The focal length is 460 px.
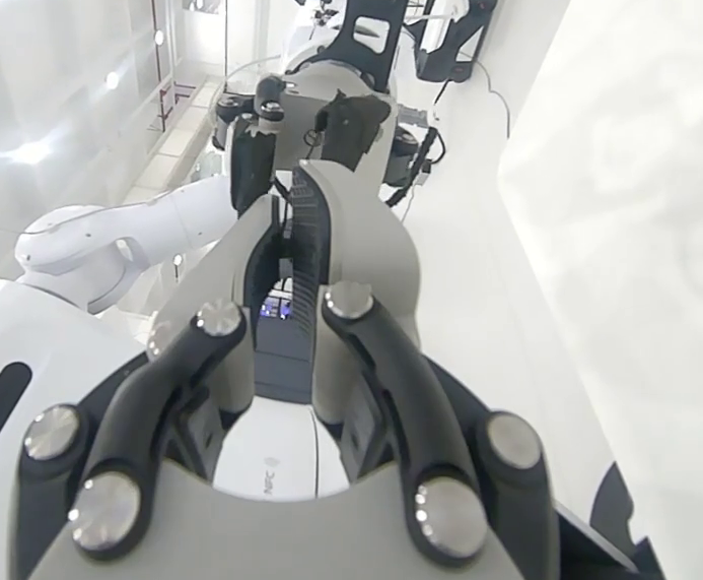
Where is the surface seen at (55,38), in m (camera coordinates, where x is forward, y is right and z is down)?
(4.760, -3.805, -3.192)

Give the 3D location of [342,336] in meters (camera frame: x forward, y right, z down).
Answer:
(0.086, -0.002, 0.007)

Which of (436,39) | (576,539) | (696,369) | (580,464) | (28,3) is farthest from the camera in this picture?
(28,3)

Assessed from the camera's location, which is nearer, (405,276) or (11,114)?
(405,276)

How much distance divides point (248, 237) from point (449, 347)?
2.81 m

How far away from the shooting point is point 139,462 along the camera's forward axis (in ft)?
0.22

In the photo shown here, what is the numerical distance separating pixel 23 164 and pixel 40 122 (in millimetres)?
581

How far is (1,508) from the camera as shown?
329mm

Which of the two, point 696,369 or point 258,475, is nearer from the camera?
point 696,369

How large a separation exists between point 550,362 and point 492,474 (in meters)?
1.89

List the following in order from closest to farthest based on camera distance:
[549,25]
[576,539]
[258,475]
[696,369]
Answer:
[696,369], [258,475], [576,539], [549,25]

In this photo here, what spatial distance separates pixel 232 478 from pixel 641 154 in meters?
0.43

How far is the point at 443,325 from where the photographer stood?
300.6cm

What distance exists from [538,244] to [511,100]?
6.741 ft

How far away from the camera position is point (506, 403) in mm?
2141

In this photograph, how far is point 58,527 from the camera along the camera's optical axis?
0.07m

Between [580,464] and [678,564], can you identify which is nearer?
[678,564]

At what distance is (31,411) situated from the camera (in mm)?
360

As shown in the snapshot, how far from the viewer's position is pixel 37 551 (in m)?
0.06

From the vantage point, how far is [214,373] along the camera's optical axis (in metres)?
0.08

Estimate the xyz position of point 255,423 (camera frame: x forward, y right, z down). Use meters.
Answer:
(0.452, -0.095, 0.119)

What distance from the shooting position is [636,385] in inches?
15.49
